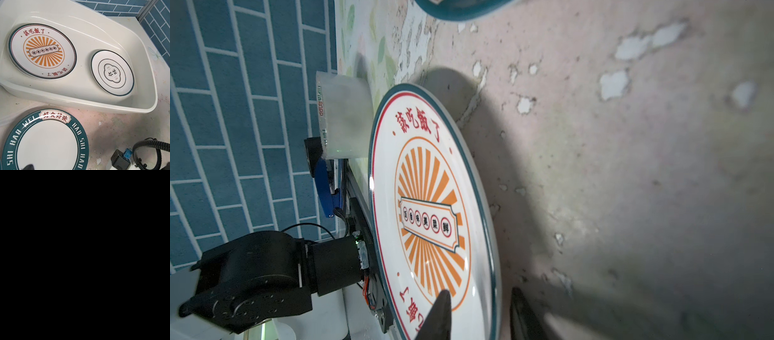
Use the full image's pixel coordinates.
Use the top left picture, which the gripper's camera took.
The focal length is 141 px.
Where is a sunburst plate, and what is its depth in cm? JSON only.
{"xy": [43, 51], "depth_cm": 40.8}
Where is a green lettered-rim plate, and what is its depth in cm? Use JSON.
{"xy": [47, 149], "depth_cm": 32.3}
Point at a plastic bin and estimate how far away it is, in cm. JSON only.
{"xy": [55, 5], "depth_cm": 44.8}
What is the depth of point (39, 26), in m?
0.427
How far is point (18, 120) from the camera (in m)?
0.323
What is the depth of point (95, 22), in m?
0.517
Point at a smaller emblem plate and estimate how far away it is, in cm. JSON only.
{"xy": [111, 72], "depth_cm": 51.9}
